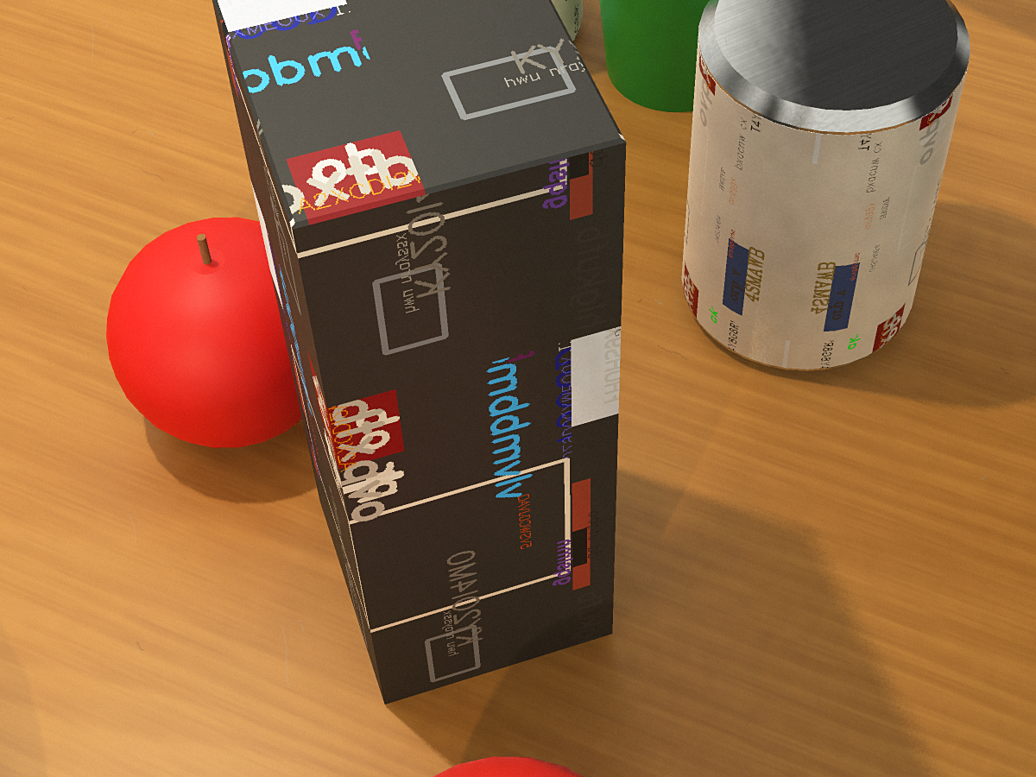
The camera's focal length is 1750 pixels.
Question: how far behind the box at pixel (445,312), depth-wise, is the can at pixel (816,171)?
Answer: That's about 11.2 centimetres.

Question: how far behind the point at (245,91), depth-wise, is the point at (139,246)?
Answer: That's about 23.6 centimetres.

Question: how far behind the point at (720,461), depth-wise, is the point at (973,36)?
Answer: That's about 11.0 centimetres.

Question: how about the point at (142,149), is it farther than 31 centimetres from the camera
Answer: yes

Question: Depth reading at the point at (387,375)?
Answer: 36.9 centimetres.

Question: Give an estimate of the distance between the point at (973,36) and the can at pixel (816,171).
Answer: They're about 19.8 centimetres apart.

